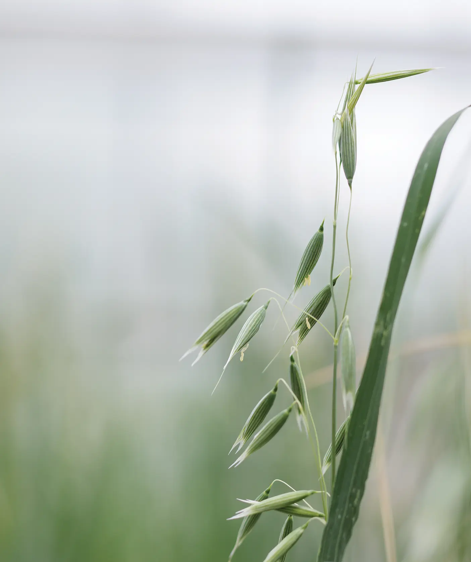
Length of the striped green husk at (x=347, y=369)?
25 mm
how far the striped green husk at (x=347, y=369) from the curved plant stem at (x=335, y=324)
12 mm
